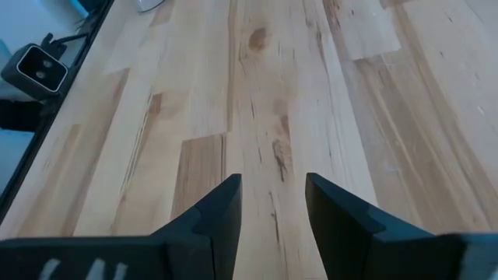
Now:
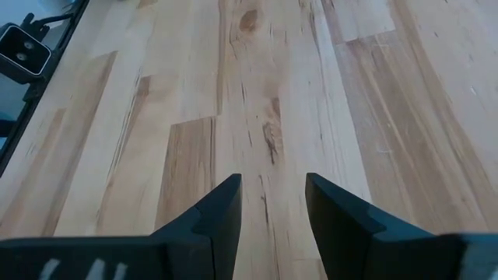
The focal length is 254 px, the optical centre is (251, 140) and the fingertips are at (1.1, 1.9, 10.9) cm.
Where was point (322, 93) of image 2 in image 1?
[330, 111]
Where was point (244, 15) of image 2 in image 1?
[253, 33]
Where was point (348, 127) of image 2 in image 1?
[357, 144]
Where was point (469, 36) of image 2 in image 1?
[474, 55]
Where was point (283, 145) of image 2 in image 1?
[292, 163]
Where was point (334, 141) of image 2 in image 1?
[343, 158]
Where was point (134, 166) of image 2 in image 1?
[146, 181]
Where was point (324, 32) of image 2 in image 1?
[331, 50]
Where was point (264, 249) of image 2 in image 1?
[275, 266]
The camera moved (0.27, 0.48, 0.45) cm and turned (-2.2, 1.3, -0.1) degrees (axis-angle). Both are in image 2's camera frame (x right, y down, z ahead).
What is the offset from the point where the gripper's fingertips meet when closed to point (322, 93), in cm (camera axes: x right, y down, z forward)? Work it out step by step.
Same point in image 1: (330, 111)
Lens distortion: small
Corrected for the turn = (330, 111) rotated by (2.2, -1.3, 0.1) degrees = (324, 101)
Parallax in y = 101 - 93 = 8 px, too small to triangulate
Depth ≈ 17.0 cm
Right of the camera = (x - centre x) × depth / focal length = (322 - 251) × 17.0 / 254 = 4.8 cm
Down from the camera = (y - centre y) × depth / focal length = (93 - 140) × 17.0 / 254 = -3.1 cm
From the fingertips = (right, down, depth) - fingertips = (4.8, -3.1, 17.0) - (1.1, 1.9, 10.9) = (3.7, -5.0, 6.1) cm
Between the fingers? no
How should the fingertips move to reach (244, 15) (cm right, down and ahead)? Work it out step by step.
Same point in image 1: (253, 33)
Lens distortion: small
Corrected for the turn = (253, 33) rotated by (2.2, -1.3, 0.1) degrees = (247, 21)
Parallax in y = 21 - 15 = 6 px, too small to triangulate
Depth ≈ 23.7 cm
Right of the camera = (x - centre x) × depth / focal length = (244 - 251) × 23.7 / 254 = -0.7 cm
Down from the camera = (y - centre y) × depth / focal length = (15 - 140) × 23.7 / 254 = -11.7 cm
From the fingertips = (right, down, depth) - fingertips = (-0.7, -11.7, 23.7) - (1.1, 1.9, 10.9) = (-1.8, -13.6, 12.8) cm
Between the fingers? no
